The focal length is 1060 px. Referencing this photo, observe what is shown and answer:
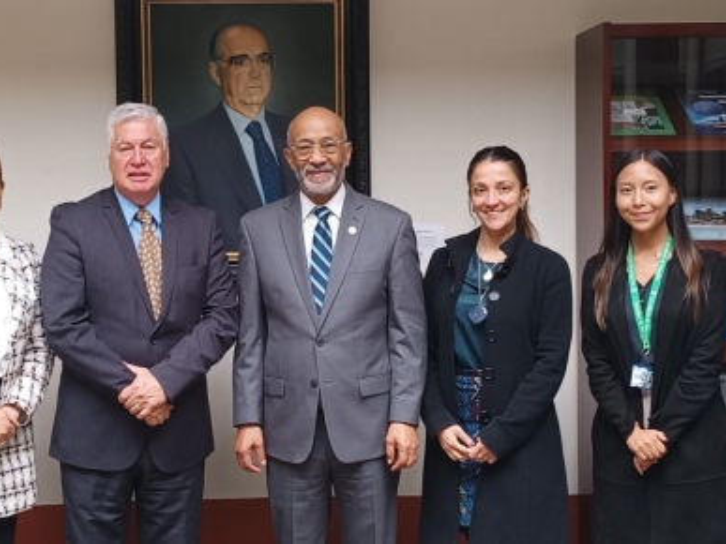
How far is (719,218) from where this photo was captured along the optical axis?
387cm

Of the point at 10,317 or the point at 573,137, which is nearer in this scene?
the point at 10,317

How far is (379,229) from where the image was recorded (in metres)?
2.83

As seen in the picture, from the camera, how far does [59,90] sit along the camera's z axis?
12.1 ft

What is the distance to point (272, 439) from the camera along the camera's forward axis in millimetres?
2802

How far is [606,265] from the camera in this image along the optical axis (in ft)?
9.58

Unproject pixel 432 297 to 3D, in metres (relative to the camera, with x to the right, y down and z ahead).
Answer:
(0.19, 0.07, 2.89)

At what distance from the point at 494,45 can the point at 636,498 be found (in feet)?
5.90

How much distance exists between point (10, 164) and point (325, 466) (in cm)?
171

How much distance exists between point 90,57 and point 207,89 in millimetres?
428

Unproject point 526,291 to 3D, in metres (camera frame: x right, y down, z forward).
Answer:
(0.42, 0.05, 2.77)

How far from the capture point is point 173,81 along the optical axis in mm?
3712

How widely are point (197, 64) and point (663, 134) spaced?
65.2 inches

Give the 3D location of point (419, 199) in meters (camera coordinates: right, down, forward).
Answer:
(0.20, -0.26, 3.90)

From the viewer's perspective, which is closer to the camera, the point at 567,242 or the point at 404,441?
the point at 404,441

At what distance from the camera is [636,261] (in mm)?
2921

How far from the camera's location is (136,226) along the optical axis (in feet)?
9.46

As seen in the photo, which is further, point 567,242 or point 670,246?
point 567,242

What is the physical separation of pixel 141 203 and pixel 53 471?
4.42 feet

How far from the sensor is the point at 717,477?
2811 mm

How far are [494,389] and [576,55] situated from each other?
1673 mm
